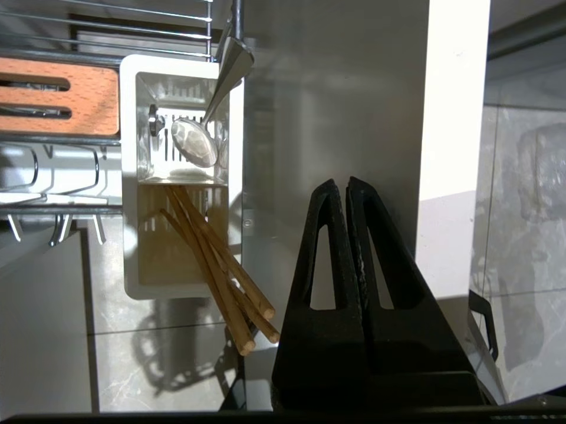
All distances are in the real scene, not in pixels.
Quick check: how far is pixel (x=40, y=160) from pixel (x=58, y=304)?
228mm
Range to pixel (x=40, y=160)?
620mm
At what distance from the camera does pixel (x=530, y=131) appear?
1009mm
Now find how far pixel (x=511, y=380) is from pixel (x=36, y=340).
1281mm
